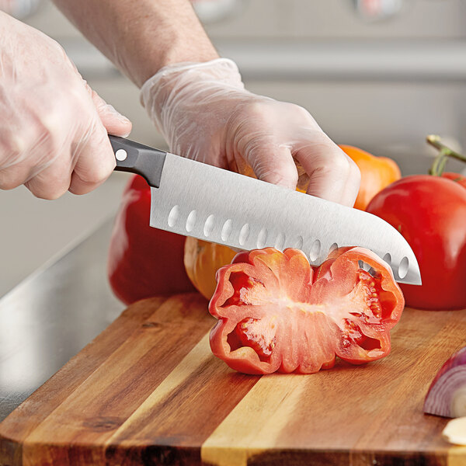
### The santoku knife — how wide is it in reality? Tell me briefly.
Around 0.043 meters across.

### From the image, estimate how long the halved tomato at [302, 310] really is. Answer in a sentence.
It's about 0.114 meters long.

